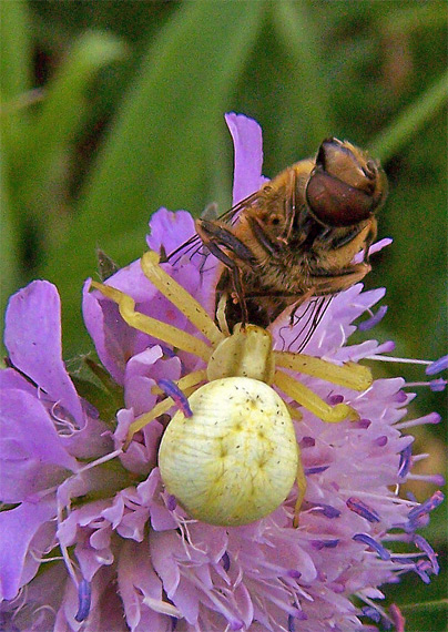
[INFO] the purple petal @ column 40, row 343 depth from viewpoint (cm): 6.1
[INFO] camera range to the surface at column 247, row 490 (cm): 5.8
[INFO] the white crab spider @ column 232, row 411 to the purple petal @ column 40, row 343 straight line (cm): 1.0
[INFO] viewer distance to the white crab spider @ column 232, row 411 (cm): 5.8
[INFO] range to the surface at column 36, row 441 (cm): 6.1
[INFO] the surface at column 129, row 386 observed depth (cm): 6.4
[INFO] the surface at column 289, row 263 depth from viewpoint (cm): 6.0
